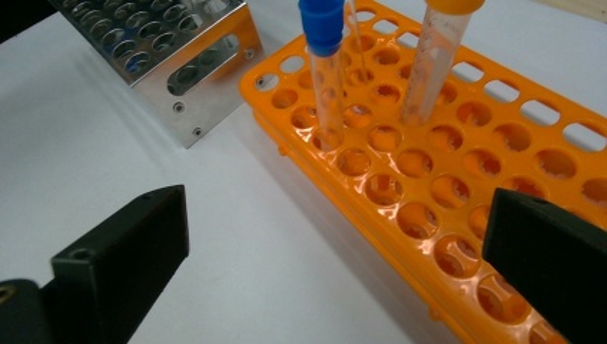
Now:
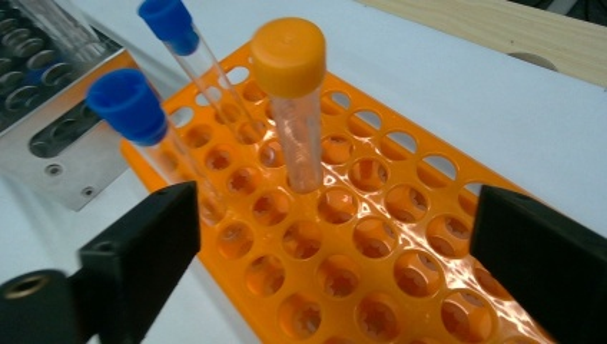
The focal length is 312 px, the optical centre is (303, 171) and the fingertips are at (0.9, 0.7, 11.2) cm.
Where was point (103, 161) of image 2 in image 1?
[213, 105]
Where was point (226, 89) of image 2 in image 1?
[353, 29]
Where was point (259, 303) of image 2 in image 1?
[375, 221]
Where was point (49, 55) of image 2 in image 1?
[180, 8]
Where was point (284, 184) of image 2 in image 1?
[394, 119]
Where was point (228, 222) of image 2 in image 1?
[345, 148]
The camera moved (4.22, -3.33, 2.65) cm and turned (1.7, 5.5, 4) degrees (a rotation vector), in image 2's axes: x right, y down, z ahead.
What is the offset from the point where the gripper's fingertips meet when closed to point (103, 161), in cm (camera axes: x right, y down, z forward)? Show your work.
Same point in image 1: (213, 105)
Lens distortion: small
Without the rotation = (213, 105) rotated by (-1.7, -5.5, -4) degrees = (176, 120)
Parallax in x = 176 − 103 = 73 px
Pixels from centre = 176 − 303 = -127 px
Depth = (focal length × move right − pixels from centre × move ahead) / parallax = (312 × 4.22 − (-127) × 2.65) / 73 = (1316.64 − (-336.55)) / 73 = 1653.19 / 73 = 22.6 cm
Right of the camera = (x − centre x) × depth / focal length = (103 − 303) × 22.6 / 312 = -14.5 cm
Down from the camera = (y − centre y) × depth / focal length = (161 − 171) × 22.6 / 312 = -0.7 cm
From the fingertips = (right, down, depth) − fingertips = (-14.5, -0.7, 22.6) − (0.9, 0.7, 11.2) = (-15.4, -1.4, 11.4) cm
Would closing now pinch that exact spot? no
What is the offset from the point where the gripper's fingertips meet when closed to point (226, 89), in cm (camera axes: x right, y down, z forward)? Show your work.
Same point in image 1: (353, 29)
Lens distortion: small
Without the rotation = (353, 29) rotated by (-1.7, -5.5, -4) degrees = (313, 39)
Parallax in x = 313 − 226 = 87 px
Pixels from centre = 313 − 303 = 10 px
Depth = (focal length × move right − pixels from centre × move ahead) / parallax = (312 × 4.22 − 10 × 2.65) / 87 = (1316.64 − 26.5) / 87 = 1290.14 / 87 = 14.8 cm
Right of the camera = (x − centre x) × depth / focal length = (226 − 303) × 14.8 / 312 = -3.7 cm
Down from the camera = (y − centre y) × depth / focal length = (89 − 171) × 14.8 / 312 = -3.9 cm
From the fingertips = (right, down, depth) − fingertips = (-3.7, -3.9, 14.8) − (0.9, 0.7, 11.2) = (-4.6, -4.6, 3.6) cm
Would closing now pinch that exact spot? no
